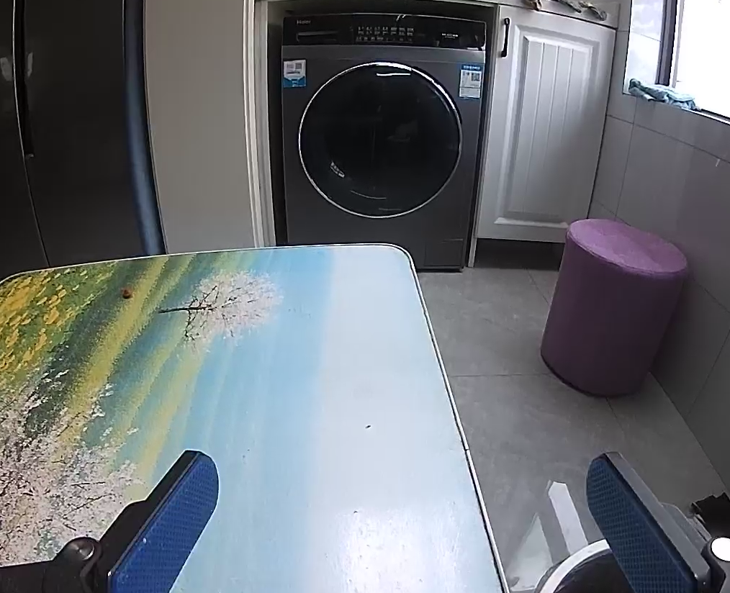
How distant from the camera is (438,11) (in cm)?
110.7

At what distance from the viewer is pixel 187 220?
1.310 meters

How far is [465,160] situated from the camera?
128.3 cm

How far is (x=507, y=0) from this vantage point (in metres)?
1.050

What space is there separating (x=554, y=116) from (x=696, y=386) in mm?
910

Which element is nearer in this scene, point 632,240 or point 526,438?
point 526,438

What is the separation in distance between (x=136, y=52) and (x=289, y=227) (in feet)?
2.529

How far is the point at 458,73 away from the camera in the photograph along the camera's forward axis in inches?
45.30

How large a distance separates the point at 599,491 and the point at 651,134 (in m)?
1.259

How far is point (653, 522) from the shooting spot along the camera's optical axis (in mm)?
64

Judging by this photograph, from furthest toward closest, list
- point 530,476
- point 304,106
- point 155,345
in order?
point 304,106
point 530,476
point 155,345

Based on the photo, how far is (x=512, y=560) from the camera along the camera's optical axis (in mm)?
603

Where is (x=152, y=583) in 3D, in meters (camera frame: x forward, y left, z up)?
(0.067, 0.044, -0.055)

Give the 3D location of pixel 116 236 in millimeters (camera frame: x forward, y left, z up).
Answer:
(1345, 853, 218)

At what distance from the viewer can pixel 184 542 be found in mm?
82

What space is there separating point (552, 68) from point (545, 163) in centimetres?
32.4

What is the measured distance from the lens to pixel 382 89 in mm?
1174

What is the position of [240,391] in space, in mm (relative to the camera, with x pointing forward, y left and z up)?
(306, 90, -67)

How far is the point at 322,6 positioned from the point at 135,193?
2.638 ft

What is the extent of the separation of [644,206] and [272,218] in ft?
3.745

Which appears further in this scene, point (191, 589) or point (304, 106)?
point (304, 106)

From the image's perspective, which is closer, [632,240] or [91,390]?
[91,390]

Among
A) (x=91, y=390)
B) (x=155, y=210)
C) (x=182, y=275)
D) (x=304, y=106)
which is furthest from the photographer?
(x=155, y=210)
